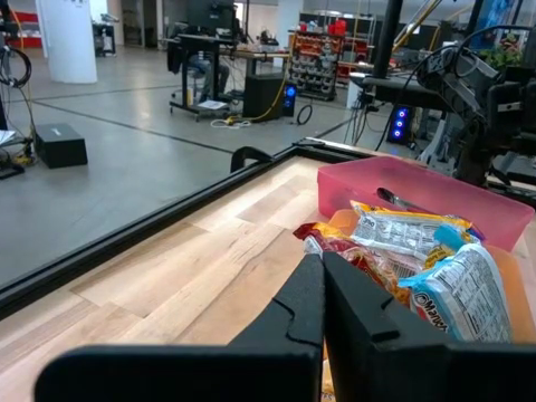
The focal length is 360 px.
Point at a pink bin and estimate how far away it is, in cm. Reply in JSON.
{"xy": [420, 183], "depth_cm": 56.8}
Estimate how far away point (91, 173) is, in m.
2.578
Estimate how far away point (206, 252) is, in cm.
43.3
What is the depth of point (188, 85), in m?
4.453
